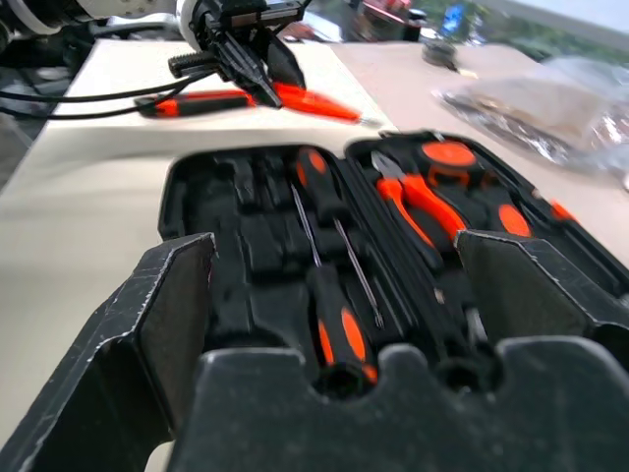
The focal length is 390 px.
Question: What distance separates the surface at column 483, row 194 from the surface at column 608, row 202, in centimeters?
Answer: 15.6 centimeters.

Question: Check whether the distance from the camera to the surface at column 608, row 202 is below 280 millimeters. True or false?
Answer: False.

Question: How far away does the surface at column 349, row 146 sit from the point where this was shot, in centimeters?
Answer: 35.3 centimeters.

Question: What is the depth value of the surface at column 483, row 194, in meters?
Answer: 0.307 meters.

